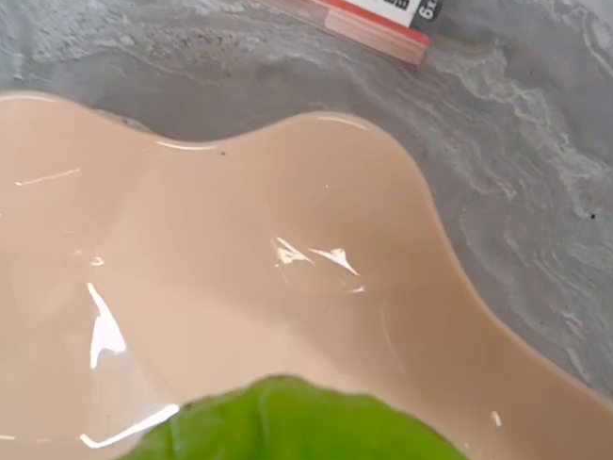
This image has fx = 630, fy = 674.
**How far is the spot at (x=82, y=236) from the spot at (x=175, y=266) in millimeters?**
In the real scene, the spot at (x=82, y=236) and the spot at (x=175, y=266) are separated by 29 millimetres, point to point.

**Tell me the distance from the camera to the spot at (x=3, y=240). Give it in millimeters.**
From the viewpoint of this photo, the spot at (x=3, y=240) is 178 millimetres away.

**I want to know how far the spot at (x=82, y=236) is from the camera. Give it in millimeters.**
From the viewpoint of this photo, the spot at (x=82, y=236) is 188 millimetres away.

